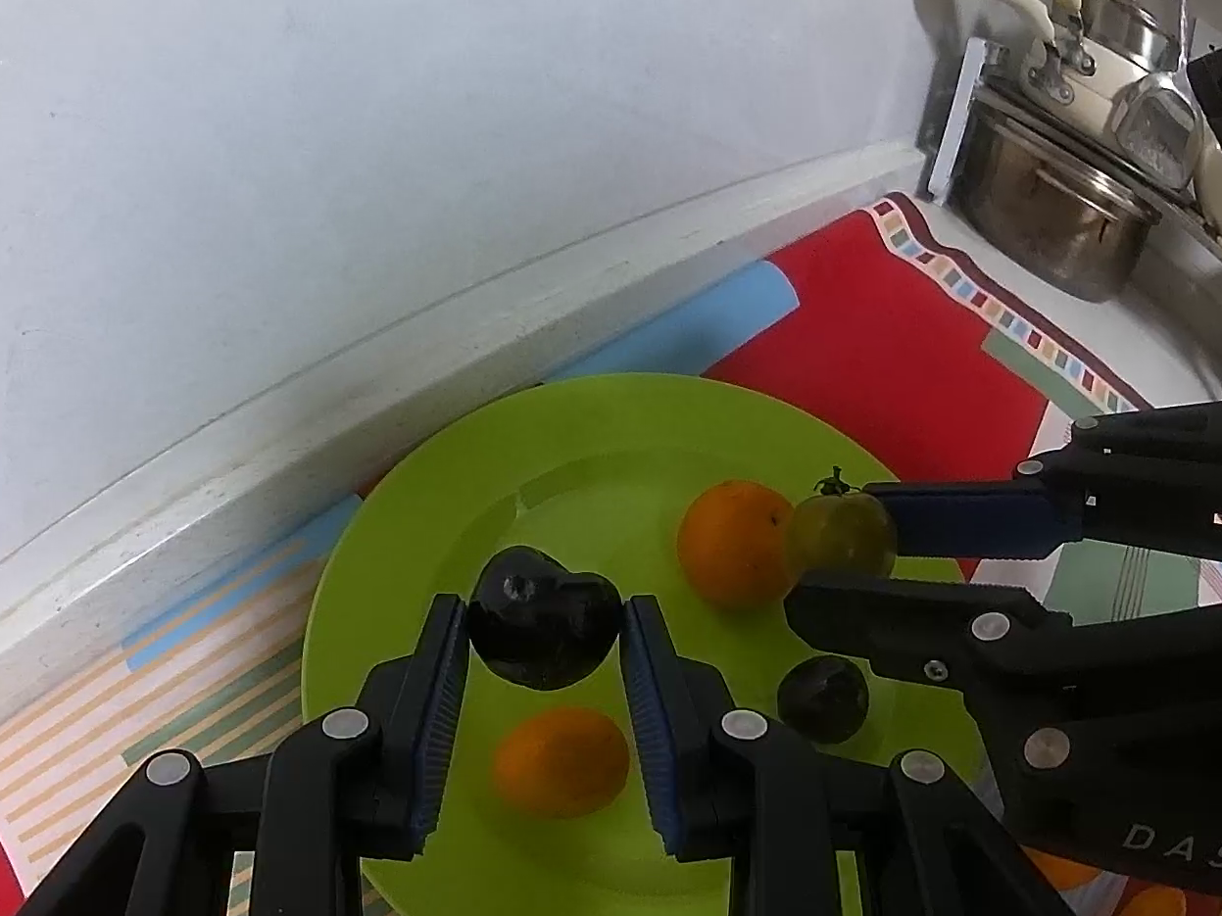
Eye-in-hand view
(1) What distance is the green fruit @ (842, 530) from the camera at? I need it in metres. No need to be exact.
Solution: Approximately 0.12 m
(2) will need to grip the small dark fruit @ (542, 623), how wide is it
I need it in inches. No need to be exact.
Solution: Approximately 1 in
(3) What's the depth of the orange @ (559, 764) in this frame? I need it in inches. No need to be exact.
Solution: Approximately 5 in
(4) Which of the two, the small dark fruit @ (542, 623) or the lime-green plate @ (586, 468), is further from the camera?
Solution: The lime-green plate
